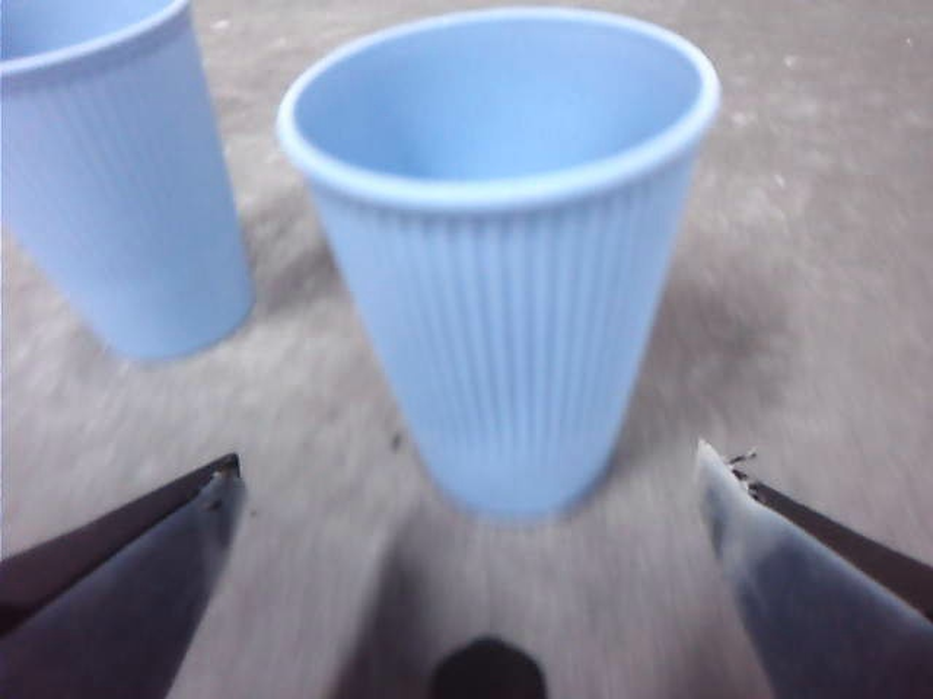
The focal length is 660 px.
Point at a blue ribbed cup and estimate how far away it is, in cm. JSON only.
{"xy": [493, 159], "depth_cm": 17.4}
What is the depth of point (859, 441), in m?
0.188
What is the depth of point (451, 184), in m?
0.174
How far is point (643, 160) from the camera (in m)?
0.103
